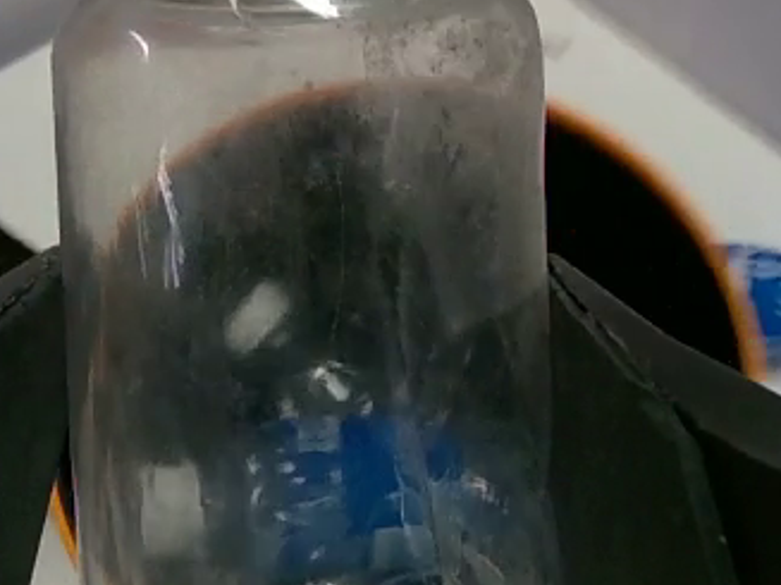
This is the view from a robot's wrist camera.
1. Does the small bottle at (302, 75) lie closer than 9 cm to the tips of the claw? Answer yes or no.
Yes
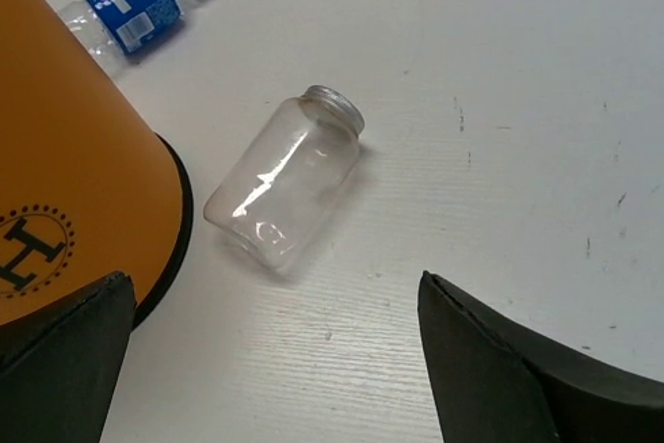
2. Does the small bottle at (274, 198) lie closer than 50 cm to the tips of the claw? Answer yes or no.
Yes
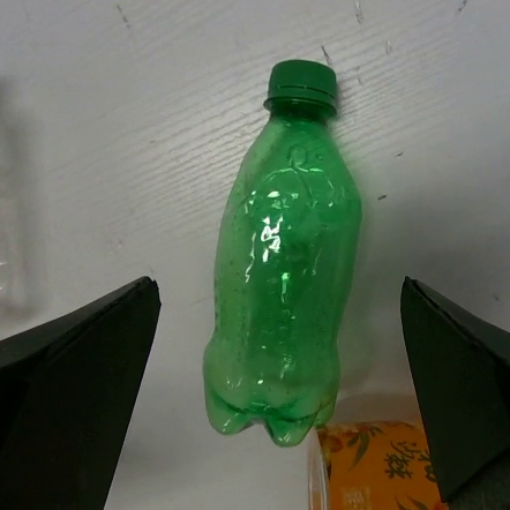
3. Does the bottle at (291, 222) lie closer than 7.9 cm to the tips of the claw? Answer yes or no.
Yes
